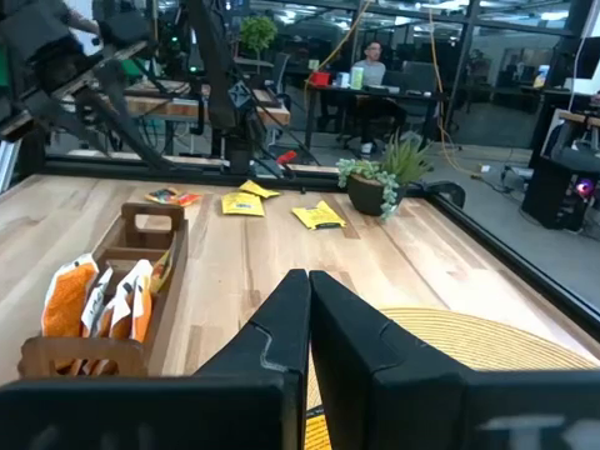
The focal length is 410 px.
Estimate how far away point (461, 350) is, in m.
0.376
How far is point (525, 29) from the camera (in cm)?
415.7
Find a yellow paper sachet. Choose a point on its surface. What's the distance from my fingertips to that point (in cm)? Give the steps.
Where the fingertips would meet: pixel (316, 293), depth ≈ 10.9 cm
Yellow paper sachet: pixel (241, 204), depth ≈ 65.2 cm
Forward = object depth - fingertip depth = 65.2 - 10.9 = 54.3 cm
Right of the fingertips ≈ -6.6 cm
Down from the fingertips ≈ -5.0 cm
Distance = sqrt(forward^2 + right^2 + down^2) = sqrt(54.3^2 + (-6.6)^2 + (-5.0)^2) = 54.9 cm
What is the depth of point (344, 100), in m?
4.427
